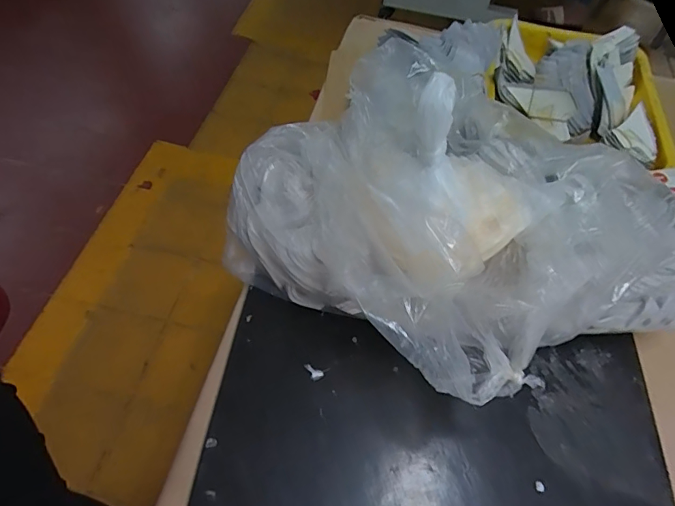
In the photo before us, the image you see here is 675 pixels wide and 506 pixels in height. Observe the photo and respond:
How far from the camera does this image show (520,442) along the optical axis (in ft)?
0.995

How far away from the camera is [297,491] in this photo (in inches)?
11.01

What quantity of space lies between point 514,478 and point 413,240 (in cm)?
17.7

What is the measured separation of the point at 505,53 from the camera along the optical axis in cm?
51.7

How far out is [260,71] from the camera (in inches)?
51.82

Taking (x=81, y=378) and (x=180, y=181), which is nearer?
(x=81, y=378)

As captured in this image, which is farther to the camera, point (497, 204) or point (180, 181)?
point (180, 181)

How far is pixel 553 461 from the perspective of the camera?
29.6cm

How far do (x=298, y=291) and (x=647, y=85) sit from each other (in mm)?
467

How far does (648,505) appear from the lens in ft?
0.930

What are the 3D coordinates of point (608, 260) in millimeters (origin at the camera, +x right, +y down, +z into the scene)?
(151, 4, 248)

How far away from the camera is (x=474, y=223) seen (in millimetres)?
245

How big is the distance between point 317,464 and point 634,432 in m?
0.220

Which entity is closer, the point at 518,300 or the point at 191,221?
the point at 518,300

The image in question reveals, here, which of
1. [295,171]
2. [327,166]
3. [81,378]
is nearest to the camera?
[327,166]

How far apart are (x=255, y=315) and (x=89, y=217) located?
1108 millimetres

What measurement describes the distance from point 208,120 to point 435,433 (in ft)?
4.257

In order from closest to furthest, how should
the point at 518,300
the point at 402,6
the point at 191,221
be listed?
the point at 518,300, the point at 191,221, the point at 402,6

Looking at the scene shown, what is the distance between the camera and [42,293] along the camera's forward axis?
45.22 inches

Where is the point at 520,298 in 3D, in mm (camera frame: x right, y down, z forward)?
(94, 23, 229)

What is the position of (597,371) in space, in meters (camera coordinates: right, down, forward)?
(0.192, 0.088, 0.330)

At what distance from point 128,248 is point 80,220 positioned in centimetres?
19.9

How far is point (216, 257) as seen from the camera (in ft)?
3.853
